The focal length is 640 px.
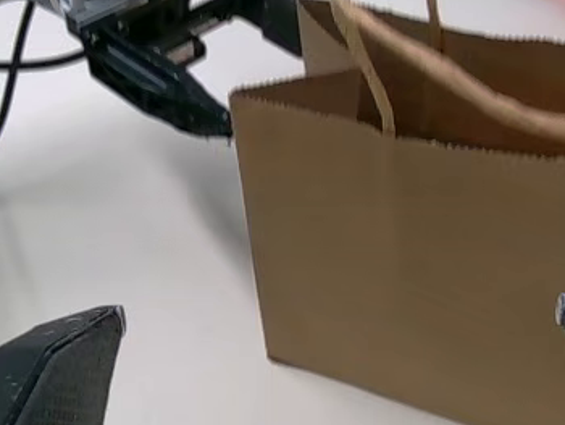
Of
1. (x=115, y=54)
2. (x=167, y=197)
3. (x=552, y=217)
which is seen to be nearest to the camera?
(x=552, y=217)

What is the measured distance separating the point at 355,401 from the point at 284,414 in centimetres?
3.4

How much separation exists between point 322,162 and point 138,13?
12.6 centimetres

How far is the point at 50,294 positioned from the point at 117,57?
0.506ft

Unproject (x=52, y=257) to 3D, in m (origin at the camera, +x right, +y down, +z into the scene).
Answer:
(-0.136, 0.027, 0.375)

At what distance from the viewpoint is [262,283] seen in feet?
0.912

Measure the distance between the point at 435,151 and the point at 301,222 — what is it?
0.065 m

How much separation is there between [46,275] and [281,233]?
183mm

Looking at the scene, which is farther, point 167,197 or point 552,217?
point 167,197

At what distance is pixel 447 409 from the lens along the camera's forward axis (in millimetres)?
277

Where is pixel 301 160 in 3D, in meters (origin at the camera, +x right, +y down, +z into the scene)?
(0.007, -0.017, 0.221)

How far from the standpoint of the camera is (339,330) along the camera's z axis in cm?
27.5

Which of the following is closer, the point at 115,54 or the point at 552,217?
the point at 552,217

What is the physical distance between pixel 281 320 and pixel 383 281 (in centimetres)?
6.7

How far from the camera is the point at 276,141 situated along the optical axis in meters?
0.221

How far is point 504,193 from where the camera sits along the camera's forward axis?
0.189 metres

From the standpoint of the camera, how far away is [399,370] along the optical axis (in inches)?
10.83

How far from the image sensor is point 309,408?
29.8 cm

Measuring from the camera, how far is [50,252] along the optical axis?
37.7cm

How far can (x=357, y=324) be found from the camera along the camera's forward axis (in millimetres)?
267

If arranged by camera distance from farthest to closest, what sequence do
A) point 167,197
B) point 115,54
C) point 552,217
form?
point 167,197
point 115,54
point 552,217

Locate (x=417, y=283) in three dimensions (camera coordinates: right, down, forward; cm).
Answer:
(5.0, 2.6, 23.3)

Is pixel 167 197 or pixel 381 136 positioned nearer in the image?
pixel 381 136
